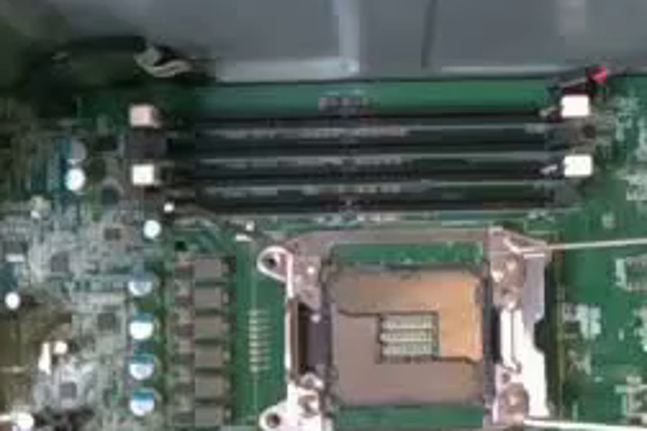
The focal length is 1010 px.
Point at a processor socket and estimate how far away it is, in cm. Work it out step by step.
Position in the image: (409, 324)
Edges: (286, 338), (535, 338)
Size in the image = 535 - 286 = 249 px
True size ≈ 8.7 cm
Depth = focal length × true size / size in the image = 1010 × 8.7 / 249 = 35.3 cm
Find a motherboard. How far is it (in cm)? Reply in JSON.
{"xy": [368, 363], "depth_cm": 35.6}
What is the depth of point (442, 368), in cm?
35.6
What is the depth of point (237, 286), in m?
0.359
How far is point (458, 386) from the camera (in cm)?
35.5
